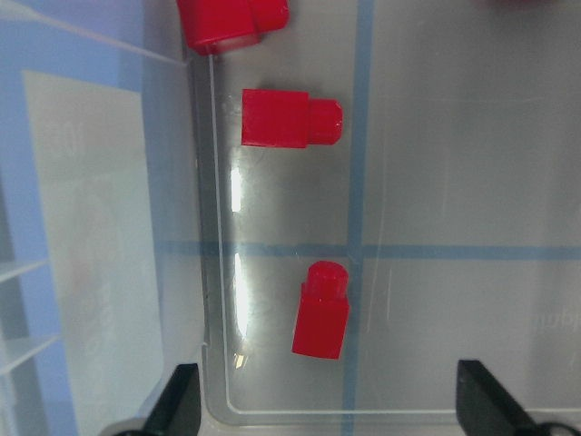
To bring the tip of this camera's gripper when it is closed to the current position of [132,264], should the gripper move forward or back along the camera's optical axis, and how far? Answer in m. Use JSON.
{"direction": "forward", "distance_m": 0.035}

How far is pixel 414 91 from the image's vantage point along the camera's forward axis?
26.2 centimetres

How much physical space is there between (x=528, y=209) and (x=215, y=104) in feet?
0.71

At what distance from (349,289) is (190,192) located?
126 mm

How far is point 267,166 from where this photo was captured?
274mm

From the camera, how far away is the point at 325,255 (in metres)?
0.29

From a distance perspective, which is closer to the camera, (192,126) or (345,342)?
(192,126)

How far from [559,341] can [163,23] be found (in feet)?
1.08

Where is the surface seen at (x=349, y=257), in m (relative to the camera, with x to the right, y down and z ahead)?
(0.038, 0.026, 0.287)

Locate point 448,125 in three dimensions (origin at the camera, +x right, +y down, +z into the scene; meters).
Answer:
(0.099, -0.059, 0.267)

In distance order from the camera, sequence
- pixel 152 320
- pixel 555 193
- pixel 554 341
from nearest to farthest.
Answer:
1. pixel 152 320
2. pixel 555 193
3. pixel 554 341

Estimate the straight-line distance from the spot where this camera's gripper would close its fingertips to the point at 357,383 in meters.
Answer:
0.16

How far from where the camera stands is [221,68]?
0.26 m

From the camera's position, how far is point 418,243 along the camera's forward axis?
0.28 meters

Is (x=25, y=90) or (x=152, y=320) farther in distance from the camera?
(x=152, y=320)

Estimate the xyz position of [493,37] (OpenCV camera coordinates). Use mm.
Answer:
(121, -110, 254)

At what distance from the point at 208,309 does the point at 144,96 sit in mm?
154

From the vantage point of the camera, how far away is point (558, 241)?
28.2cm

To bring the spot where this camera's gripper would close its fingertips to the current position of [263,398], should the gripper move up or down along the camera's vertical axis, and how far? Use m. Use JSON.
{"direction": "down", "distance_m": 0.075}

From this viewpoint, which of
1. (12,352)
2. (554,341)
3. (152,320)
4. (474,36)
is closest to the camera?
(12,352)

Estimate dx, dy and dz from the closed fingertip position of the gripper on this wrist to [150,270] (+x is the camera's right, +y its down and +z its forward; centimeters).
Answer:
(-8.4, -3.2, 5.2)

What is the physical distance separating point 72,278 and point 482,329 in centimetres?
26.4

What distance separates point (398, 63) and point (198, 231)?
0.17 meters

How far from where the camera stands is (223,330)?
0.985ft

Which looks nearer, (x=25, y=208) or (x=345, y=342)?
(x=25, y=208)

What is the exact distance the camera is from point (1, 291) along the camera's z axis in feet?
0.40

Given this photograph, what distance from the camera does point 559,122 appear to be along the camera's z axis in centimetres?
26.5
